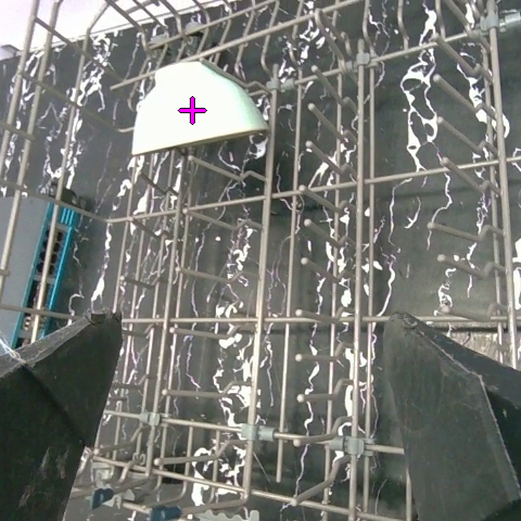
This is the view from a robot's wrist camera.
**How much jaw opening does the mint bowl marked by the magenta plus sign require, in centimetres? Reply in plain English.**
I'd put it at 9.3 cm.

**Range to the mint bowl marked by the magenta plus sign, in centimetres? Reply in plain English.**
36.1 cm, roughly.

